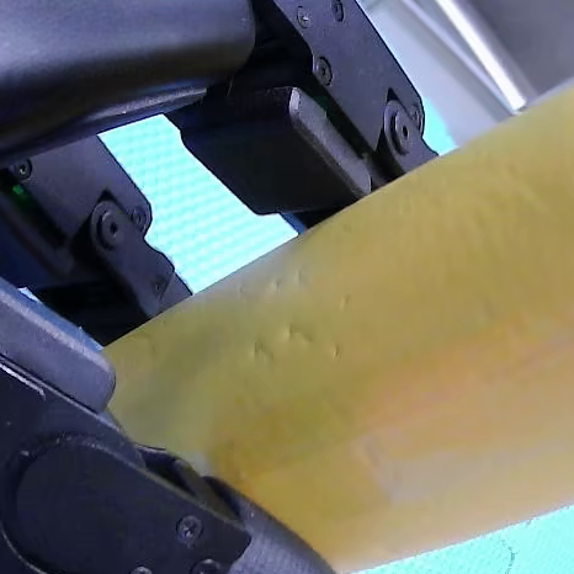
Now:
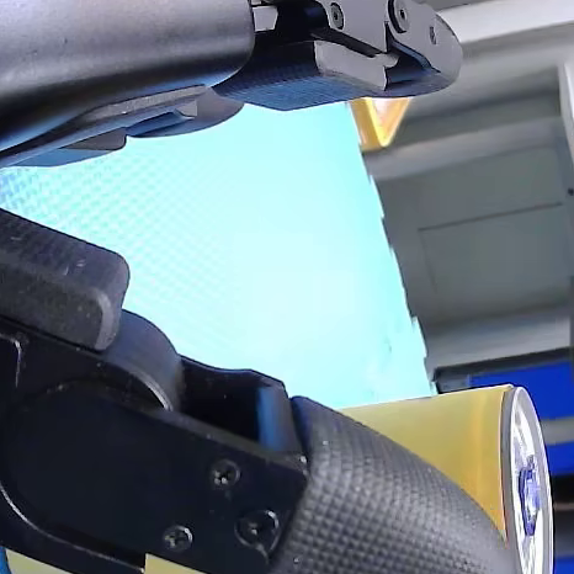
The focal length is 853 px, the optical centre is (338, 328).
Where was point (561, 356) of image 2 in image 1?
out of view
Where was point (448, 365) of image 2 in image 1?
out of view
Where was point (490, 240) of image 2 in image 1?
out of view
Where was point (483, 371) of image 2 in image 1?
out of view
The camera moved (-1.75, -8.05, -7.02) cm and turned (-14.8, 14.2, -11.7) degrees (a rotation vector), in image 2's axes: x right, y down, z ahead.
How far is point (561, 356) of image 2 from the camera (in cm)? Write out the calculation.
In image 1: out of view, so can't triangulate
Depth ≈ 212.1 cm
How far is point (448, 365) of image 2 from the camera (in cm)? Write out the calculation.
In image 1: out of view, so can't triangulate
Depth ≈ 224.0 cm
